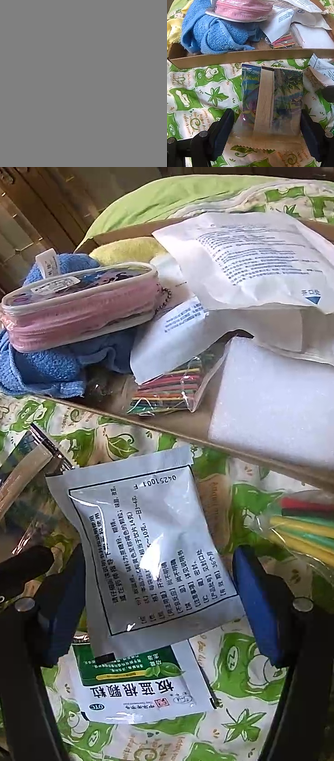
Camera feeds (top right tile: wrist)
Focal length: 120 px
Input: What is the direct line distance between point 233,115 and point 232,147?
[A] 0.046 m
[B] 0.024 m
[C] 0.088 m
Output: A
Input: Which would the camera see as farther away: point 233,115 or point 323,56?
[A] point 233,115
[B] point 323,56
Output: B
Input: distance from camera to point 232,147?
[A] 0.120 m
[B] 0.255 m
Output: A
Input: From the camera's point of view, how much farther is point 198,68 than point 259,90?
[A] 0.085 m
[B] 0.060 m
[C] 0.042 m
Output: B
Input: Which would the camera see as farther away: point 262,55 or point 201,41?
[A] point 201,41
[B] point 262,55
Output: B
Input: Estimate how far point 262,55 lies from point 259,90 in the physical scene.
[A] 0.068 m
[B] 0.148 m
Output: A
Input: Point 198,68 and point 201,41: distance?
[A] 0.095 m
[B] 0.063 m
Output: B
